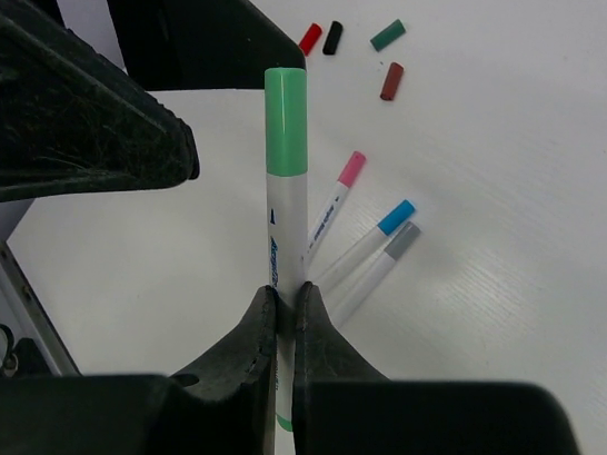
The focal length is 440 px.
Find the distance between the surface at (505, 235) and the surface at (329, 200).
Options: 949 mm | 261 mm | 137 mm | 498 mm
137 mm
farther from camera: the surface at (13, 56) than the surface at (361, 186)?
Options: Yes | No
No
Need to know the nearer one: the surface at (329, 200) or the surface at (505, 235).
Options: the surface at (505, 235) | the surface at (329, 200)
the surface at (505, 235)
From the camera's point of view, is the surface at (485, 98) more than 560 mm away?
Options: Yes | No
No
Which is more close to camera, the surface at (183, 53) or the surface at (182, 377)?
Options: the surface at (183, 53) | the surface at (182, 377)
the surface at (182, 377)
